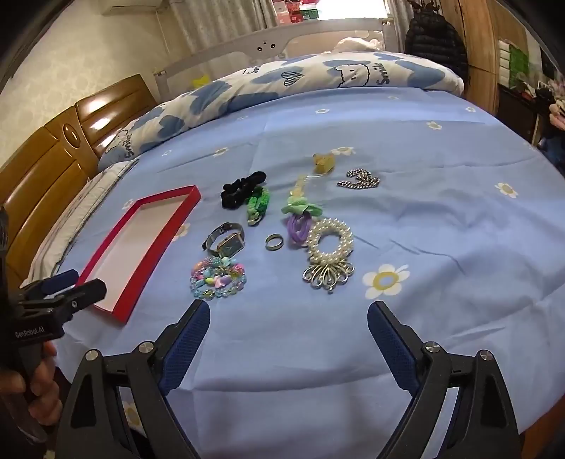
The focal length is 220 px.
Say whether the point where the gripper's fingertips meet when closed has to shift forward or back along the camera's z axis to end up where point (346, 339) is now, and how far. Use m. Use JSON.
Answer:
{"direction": "forward", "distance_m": 0.036}

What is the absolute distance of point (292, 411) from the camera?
13.2 centimetres

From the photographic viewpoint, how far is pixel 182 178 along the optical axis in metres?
0.497

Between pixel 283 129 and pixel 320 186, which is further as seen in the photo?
pixel 283 129

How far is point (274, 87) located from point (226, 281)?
858 millimetres

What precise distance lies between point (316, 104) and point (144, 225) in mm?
679

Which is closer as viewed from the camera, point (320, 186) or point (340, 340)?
point (340, 340)

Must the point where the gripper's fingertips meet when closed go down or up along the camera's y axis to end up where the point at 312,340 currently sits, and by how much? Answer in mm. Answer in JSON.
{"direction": "down", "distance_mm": 48}

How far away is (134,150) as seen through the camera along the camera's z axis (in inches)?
32.52

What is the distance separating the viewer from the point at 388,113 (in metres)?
0.512

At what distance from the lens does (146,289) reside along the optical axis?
264mm

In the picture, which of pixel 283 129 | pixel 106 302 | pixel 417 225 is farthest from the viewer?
pixel 283 129

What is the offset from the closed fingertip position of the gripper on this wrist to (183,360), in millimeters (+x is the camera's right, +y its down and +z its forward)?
(-45, 14, -54)

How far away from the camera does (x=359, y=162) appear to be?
14.20 inches

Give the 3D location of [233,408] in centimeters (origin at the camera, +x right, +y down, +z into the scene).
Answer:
(-4.5, 14.0, 14.0)

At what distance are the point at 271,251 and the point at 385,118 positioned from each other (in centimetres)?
51.0

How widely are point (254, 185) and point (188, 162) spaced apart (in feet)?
1.156

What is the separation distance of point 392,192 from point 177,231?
35.5cm

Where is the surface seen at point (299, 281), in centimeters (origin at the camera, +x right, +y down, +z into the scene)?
(1.3, 4.1, 22.4)

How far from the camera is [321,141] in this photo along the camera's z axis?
44.3 cm

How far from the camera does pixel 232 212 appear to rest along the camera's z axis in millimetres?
341

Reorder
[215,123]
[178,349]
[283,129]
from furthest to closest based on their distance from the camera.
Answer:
[215,123] > [283,129] > [178,349]

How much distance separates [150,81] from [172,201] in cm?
176.7

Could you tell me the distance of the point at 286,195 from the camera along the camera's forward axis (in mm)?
338

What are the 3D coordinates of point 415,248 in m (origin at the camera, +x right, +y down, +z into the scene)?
(0.139, 0.006, 0.207)

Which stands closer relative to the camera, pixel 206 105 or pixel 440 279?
pixel 440 279

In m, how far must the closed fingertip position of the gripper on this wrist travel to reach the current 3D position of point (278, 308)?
0.082
